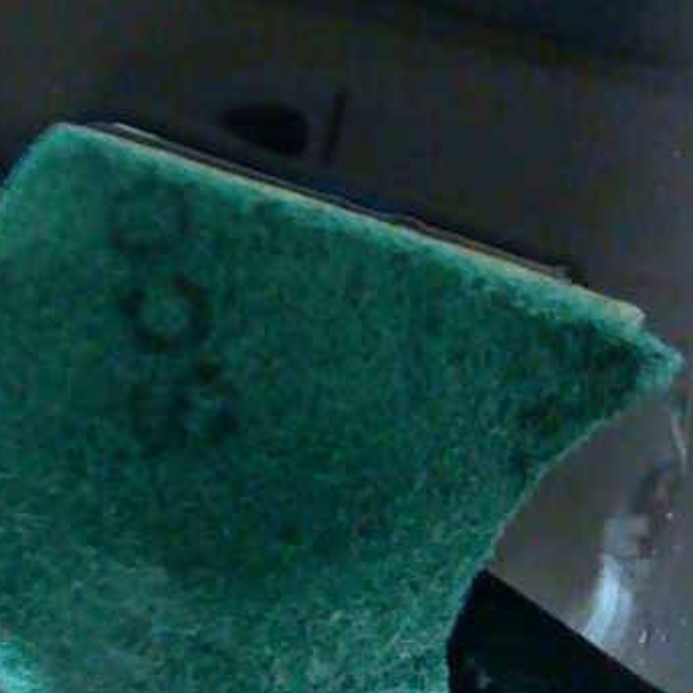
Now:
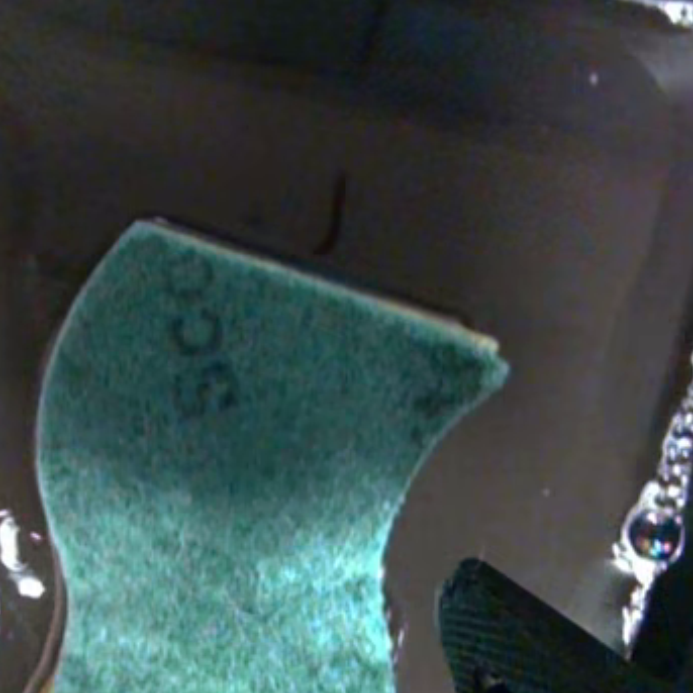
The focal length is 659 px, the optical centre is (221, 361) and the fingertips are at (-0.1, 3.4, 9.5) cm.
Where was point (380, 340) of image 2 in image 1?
[475, 319]
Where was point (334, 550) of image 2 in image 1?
[387, 630]
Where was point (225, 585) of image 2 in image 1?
out of view
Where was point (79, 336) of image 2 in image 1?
out of view
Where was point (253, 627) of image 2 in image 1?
out of view
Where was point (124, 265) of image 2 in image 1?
[37, 201]
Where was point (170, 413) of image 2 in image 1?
[128, 445]
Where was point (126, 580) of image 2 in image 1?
[76, 680]
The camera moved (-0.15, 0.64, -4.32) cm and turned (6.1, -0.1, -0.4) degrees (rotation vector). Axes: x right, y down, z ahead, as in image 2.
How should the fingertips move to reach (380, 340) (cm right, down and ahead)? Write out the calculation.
Same point in image 1: (475, 319)
Lens distortion: small
Corrected for the turn = (475, 319) rotated by (-6.1, 0.1, 0.4) degrees = (476, 391)
Shift in x = 476 − 380 = 96 px
Pixels from centre = 476 − 221 = 255 px
Depth = (focal length × move right − pixels from centre × move ahead) ÷ shift = (659 × (-0.15) − 255 × (-4.32)) ÷ 96 = (-98.85 − (-1101.6)) ÷ 96 = 1002.75 ÷ 96 = 10.4 cm
Right of the camera = (x − centre x) × depth ÷ focal length = (380 − 221) × 10.4 ÷ 659 = 2.5 cm
Down from the camera = (y − centre y) × depth ÷ focal length = (340 − 361) × 10.4 ÷ 659 = -0.3 cm
From the fingertips = (right, down, depth) − fingertips = (2.5, -0.3, 10.4) − (-0.1, 3.4, 9.5) = (2.6, -3.7, 0.9) cm
Would the fingertips close on that exact spot? no
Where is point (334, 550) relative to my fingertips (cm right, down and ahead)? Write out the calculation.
Same point in image 1: (387, 630)
Lens distortion: small
Corrected for the turn = (387, 630) rotated by (-6.1, 0.1, 0.4) degrees = (395, 717)
Shift in y = 717 − 550 = 167 px
Pixels from centre = 717 − 361 = 356 px
Depth = (focal length × move down − pixels from centre × move ahead) ÷ shift = (659 × 0.64 − 356 × (-4.32)) ÷ 167 = (421.76 − (-1537.92)) ÷ 167 = 1959.68 ÷ 167 = 11.7 cm
Right of the camera = (x − centre x) × depth ÷ focal length = (334 − 221) × 11.7 ÷ 659 = 2.0 cm
Down from the camera = (y − centre y) × depth ÷ focal length = (550 − 361) × 11.7 ÷ 659 = 3.4 cm
From the fingertips = (right, down, depth) − fingertips = (2.0, 3.4, 11.7) − (-0.1, 3.4, 9.5) = (2.1, 0.0, 2.2) cm
Would the fingertips close on that exact spot? no
